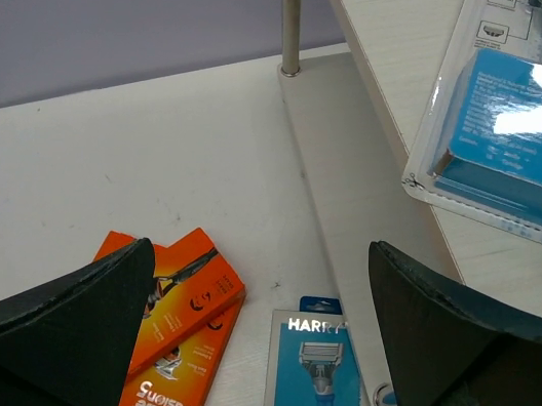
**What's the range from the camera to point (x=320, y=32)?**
Close to 70.3 cm.

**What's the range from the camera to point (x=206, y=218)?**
Close to 56.6 cm.

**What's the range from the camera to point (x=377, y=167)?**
Close to 51.8 cm.

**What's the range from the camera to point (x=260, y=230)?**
Close to 55.5 cm.

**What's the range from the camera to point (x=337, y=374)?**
Close to 43.5 cm.

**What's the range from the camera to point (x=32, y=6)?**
Close to 54.9 cm.

